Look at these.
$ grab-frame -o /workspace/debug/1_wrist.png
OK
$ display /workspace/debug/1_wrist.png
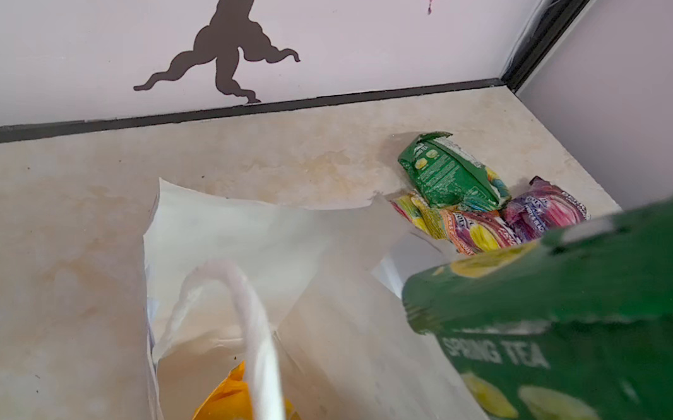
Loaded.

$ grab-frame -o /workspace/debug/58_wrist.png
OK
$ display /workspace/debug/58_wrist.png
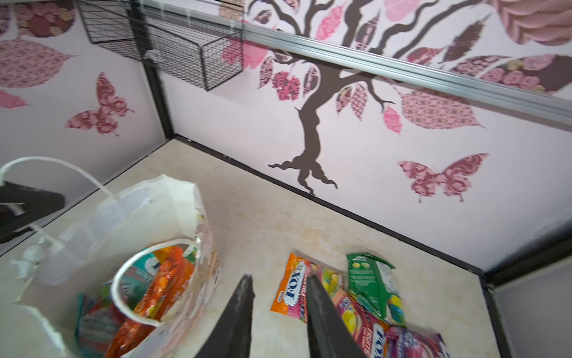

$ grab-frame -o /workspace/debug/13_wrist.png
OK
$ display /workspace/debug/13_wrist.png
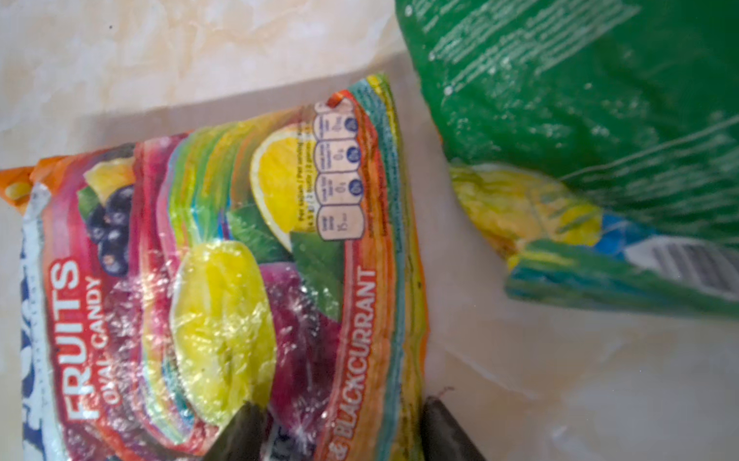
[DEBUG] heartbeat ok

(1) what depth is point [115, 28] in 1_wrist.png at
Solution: Its depth is about 46.4 centimeters.
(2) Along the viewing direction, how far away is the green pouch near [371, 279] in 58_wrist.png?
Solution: 48.8 centimeters.
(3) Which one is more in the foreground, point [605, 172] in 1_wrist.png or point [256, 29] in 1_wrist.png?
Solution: Point [256, 29] in 1_wrist.png is closest.
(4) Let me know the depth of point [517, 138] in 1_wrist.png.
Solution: Estimated at 80.4 centimeters.
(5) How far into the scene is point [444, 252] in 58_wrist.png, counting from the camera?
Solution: It's about 63.4 centimeters away.
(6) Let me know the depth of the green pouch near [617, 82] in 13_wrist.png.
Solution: Roughly 7.0 centimeters.
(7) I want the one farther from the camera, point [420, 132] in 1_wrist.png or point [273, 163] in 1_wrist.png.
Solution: I'd go with point [420, 132] in 1_wrist.png.
